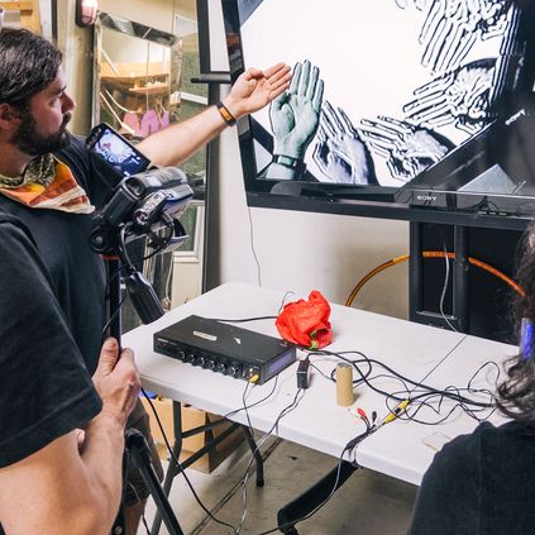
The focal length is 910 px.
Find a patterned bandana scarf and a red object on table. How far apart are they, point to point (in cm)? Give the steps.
Patterned bandana scarf: at (32, 182), depth ~ 197.5 cm
Red object on table: at (306, 321), depth ~ 211.3 cm
Difference across the image ~ 67.9 cm
Depth difference = 211.3 - 197.5 = 13.8 cm
Total distance = sqrt(difference across the image**2 + depth difference**2) = sqrt(67.9**2 + 13.8**2) = 69.3 cm
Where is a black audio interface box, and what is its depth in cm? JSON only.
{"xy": [224, 348], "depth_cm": 204.6}
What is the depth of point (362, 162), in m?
2.179
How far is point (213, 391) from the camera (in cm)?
194.6
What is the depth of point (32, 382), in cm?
120.3
